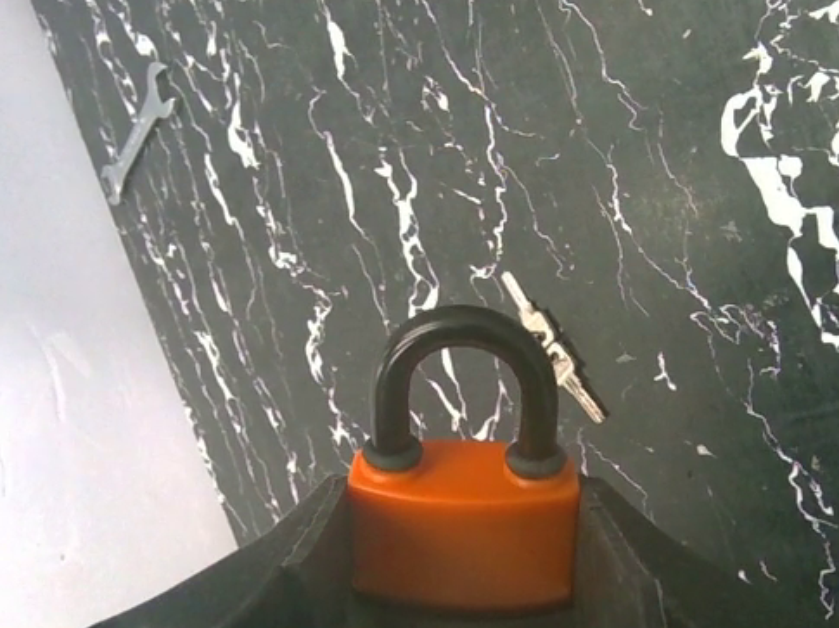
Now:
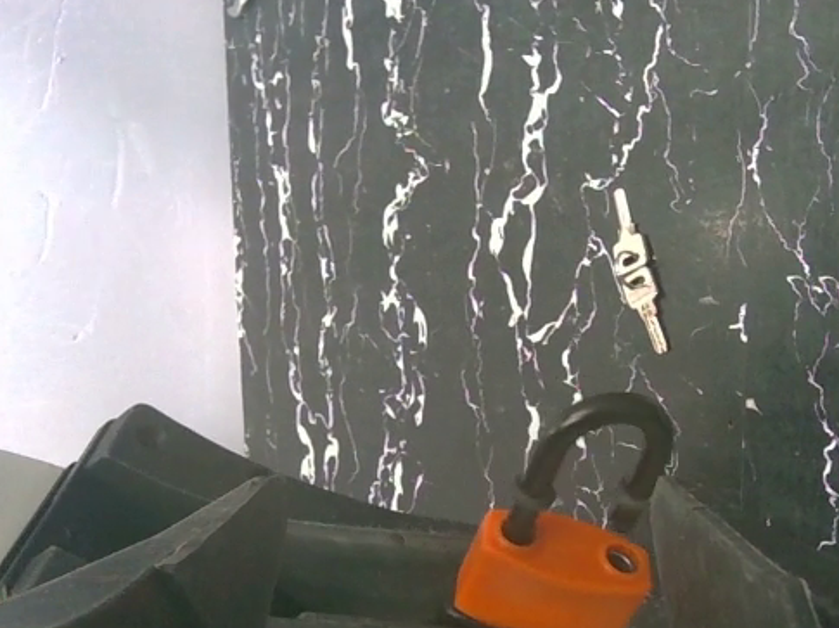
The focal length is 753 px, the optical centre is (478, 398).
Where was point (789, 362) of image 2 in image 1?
[723, 399]
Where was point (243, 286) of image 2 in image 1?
[207, 452]
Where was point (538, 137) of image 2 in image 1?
[416, 242]
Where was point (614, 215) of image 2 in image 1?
[510, 298]
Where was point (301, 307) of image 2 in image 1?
[264, 459]
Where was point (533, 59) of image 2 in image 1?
[385, 170]
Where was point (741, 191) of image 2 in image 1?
[616, 243]
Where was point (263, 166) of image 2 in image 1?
[188, 336]
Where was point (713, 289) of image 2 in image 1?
[626, 346]
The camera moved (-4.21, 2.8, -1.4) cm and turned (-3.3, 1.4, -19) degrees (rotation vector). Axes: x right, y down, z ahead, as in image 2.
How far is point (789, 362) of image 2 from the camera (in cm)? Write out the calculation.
Same point in image 1: (723, 399)
Lens distortion: small
Corrected for the turn = (723, 399) rotated by (3.3, -1.4, 19) degrees = (696, 433)
Parallax in x = 696 - 789 = -93 px
Pixels from centre = 696 - 478 = 218 px
Depth = (focal length * move right - pixels from centre * move ahead) / parallax = (753 * (-4.21) - 218 * (-1.4)) / (-93) = (-3170.13 - (-305.2)) / (-93) = -2864.93 / (-93) = 30.8 cm
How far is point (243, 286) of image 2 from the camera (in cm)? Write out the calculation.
Same point in image 1: (207, 452)
Lens distortion: small
Corrected for the turn = (207, 452) rotated by (3.3, -1.4, 19) degrees = (190, 315)
Parallax in x = 190 - 243 = -53 px
Pixels from centre = 190 - 478 = -288 px
Depth = (focal length * move right - pixels from centre * move ahead) / parallax = (753 * (-4.21) - (-288) * (-1.4)) / (-53) = (-3170.13 - 403.2) / (-53) = -3573.33 / (-53) = 67.4 cm
